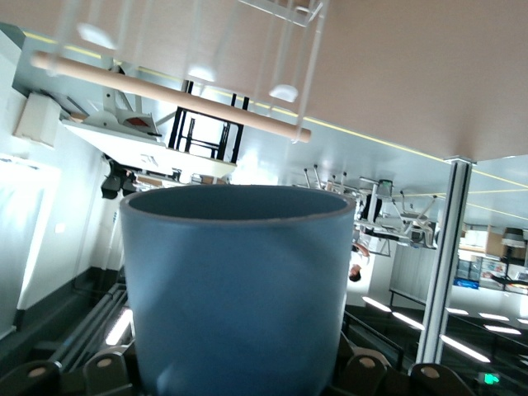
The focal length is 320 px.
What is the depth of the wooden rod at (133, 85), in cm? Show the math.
Actual size ≈ 23.4 cm
Edge pixels: (32, 57), (297, 132)
Size in pixels = sqrt((297 - 32)^2 + (132 - 57)^2) = 275 px
Depth = focal length * actual size / size in pixels = 320 * 23.4 / 275 = 27.2 cm
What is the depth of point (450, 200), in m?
0.88
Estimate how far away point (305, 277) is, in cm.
8.4
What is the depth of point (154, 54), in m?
0.56
